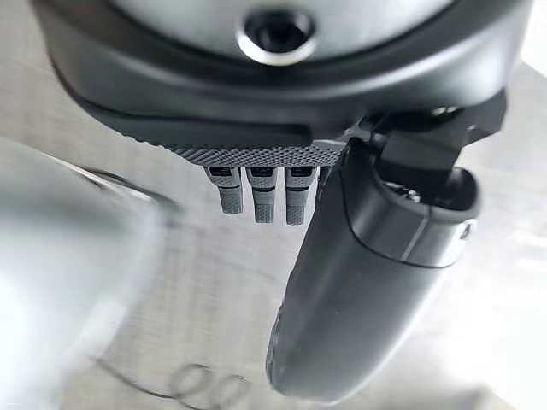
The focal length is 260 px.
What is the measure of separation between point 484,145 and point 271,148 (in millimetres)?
1063

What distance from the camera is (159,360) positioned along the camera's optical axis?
2.079ft

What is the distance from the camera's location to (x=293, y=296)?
0.257ft

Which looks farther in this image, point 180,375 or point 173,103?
point 180,375

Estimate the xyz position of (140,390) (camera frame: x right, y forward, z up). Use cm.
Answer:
(-35.9, 63.6, -43.2)

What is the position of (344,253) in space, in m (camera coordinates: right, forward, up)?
(0.014, 0.063, -0.009)

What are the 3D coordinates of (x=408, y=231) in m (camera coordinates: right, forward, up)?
(0.026, 0.056, -0.003)

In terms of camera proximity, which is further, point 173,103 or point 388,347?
point 388,347

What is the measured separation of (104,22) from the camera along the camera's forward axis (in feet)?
0.134

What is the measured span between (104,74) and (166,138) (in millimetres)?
17

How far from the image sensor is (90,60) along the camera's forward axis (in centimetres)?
4.5

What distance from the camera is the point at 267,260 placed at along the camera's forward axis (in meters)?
0.647

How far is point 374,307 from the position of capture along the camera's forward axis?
0.068m

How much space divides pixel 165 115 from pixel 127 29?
0.053ft

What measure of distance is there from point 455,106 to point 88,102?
76 millimetres

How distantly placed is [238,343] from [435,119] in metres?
0.747

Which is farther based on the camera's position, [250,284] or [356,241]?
[250,284]

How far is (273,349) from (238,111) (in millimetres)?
81

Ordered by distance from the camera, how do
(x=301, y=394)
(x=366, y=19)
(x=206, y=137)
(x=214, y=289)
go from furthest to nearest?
(x=214, y=289), (x=301, y=394), (x=206, y=137), (x=366, y=19)

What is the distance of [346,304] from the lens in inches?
2.71

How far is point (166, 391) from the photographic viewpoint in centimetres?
66.0

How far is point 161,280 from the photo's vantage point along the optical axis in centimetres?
58.8

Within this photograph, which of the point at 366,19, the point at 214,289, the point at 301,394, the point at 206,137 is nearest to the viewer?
the point at 366,19
